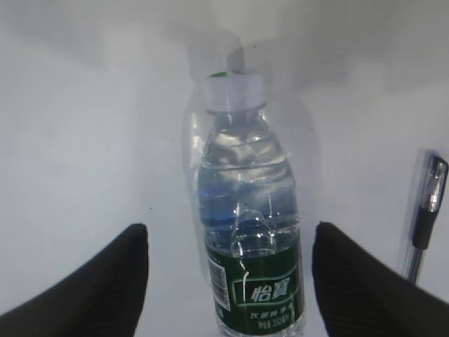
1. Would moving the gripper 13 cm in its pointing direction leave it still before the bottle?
no
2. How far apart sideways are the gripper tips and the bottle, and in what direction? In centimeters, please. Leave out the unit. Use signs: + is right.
+0.9
